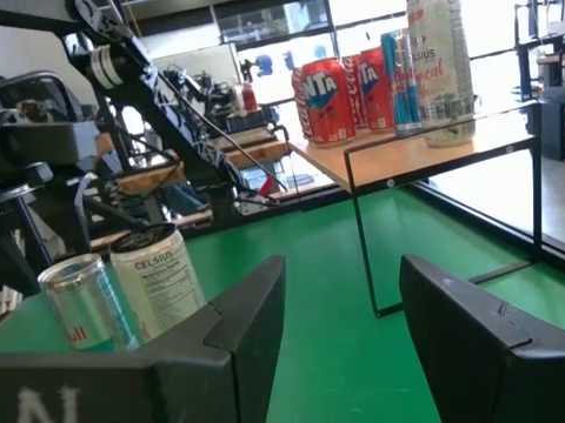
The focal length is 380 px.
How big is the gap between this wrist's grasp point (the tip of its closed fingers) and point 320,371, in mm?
286

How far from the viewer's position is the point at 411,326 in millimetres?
95

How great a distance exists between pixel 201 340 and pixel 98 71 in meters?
0.56

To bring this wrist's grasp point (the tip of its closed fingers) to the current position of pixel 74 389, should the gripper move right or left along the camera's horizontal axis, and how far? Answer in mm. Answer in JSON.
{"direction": "left", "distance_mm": 40}

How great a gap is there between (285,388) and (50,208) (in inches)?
11.70

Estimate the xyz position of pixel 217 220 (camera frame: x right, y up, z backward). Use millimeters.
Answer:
(-136, -19, -827)

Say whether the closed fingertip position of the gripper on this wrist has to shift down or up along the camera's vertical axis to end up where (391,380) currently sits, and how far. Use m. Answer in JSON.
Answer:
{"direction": "down", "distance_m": 0.129}

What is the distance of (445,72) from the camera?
1.273ft

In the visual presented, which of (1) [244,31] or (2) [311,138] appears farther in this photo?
(1) [244,31]

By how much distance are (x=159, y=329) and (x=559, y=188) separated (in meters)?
3.02

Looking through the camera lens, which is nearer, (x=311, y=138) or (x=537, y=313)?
(x=537, y=313)

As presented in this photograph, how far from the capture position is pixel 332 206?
2.672 ft

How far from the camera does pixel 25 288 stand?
1.096ft

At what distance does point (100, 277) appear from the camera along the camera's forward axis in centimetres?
41.7

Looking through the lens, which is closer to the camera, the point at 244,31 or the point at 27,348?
the point at 27,348

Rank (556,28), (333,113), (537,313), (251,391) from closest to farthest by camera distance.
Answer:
1. (251,391)
2. (537,313)
3. (333,113)
4. (556,28)

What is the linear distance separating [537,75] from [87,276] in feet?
13.85

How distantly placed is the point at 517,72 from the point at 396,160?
12.527 feet

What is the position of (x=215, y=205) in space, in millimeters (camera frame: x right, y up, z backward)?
(-136, 13, -813)

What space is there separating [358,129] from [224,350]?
56.7 centimetres

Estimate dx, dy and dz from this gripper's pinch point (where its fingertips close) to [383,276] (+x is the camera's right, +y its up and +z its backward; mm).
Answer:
(111, -66, -380)

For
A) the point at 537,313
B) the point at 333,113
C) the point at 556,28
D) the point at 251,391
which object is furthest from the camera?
the point at 556,28

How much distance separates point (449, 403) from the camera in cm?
7.5

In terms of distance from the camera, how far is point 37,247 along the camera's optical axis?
79.9cm

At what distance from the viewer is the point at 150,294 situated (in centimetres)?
35.0

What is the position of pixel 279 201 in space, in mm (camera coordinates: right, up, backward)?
(-5, 22, -847)

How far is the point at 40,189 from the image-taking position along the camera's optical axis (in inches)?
15.97
